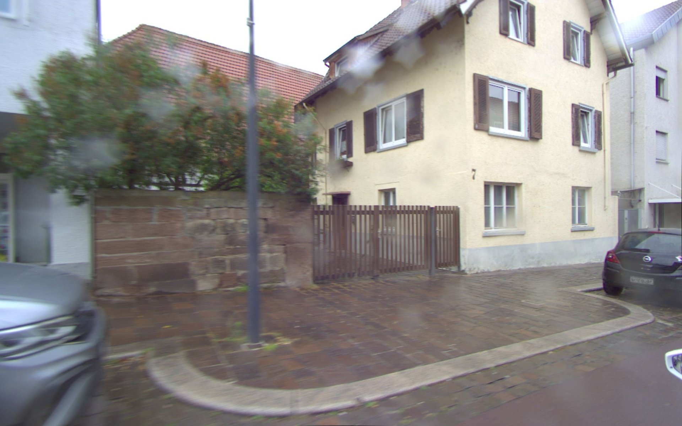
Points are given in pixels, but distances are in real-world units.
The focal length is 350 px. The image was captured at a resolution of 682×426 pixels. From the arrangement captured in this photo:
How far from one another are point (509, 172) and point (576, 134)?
4158 millimetres

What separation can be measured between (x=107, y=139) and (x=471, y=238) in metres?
8.62

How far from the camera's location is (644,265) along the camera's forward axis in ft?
22.4

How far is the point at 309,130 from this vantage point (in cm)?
774

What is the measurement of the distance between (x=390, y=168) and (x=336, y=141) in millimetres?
3913

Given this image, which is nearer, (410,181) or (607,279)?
(607,279)

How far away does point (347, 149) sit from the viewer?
14.2 metres

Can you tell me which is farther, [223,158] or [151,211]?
[223,158]

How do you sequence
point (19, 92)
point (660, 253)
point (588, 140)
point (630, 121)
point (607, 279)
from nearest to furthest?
point (19, 92) < point (660, 253) < point (607, 279) < point (588, 140) < point (630, 121)

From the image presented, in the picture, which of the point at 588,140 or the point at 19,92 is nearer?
the point at 19,92

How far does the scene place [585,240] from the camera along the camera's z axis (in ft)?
42.2

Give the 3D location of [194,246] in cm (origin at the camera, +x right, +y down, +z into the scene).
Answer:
(-257, 52, 604)

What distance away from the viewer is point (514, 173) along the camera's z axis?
1065 cm

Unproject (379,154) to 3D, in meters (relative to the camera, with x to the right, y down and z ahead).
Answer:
(1.29, -2.09, 12.51)

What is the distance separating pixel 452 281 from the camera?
9.55m

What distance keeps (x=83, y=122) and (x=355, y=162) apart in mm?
9851

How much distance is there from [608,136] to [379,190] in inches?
462

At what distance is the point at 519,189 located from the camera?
428 inches

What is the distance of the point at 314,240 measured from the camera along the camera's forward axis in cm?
746

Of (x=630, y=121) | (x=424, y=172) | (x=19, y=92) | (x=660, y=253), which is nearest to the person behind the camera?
(x=19, y=92)

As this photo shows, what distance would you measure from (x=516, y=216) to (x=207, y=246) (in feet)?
30.1

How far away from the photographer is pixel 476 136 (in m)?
9.83

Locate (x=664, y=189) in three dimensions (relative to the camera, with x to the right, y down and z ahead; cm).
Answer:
(1355, -105, 1478)
